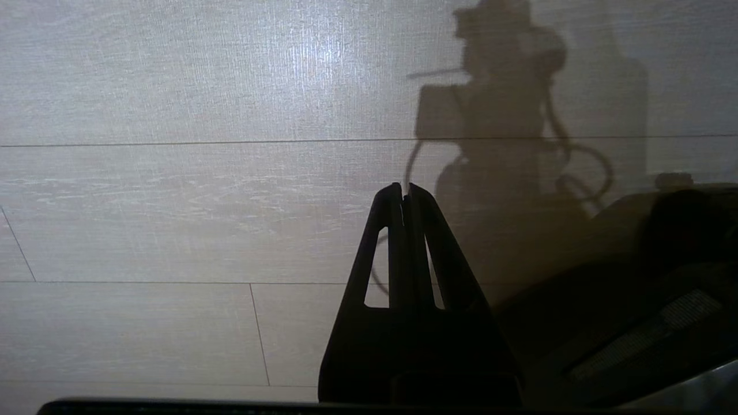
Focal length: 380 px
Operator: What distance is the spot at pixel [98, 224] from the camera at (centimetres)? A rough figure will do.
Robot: 50 centimetres
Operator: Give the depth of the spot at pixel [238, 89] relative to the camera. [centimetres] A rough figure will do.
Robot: 42 centimetres
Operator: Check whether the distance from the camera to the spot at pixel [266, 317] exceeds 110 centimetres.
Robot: no
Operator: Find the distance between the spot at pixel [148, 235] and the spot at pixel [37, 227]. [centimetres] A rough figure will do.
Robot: 16 centimetres
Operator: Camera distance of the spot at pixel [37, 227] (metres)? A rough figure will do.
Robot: 0.51 metres
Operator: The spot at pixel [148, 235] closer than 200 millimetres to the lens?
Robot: no
